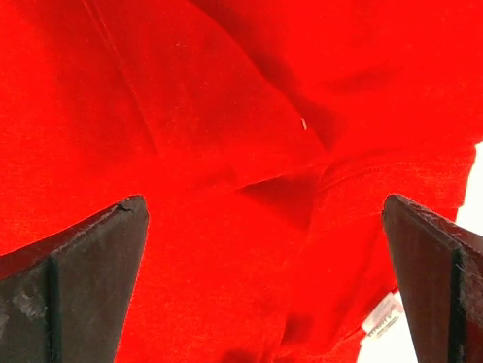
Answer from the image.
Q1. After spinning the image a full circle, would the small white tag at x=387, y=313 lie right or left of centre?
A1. Right

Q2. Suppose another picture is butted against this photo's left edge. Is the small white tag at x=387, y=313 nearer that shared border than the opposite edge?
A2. No

